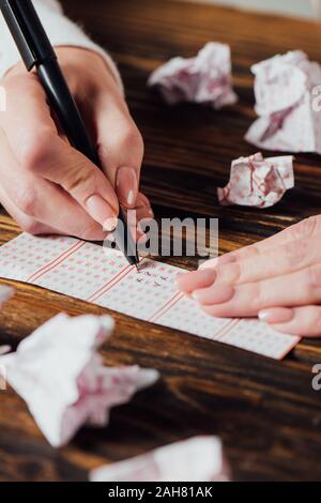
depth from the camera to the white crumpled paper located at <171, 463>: 495 millimeters
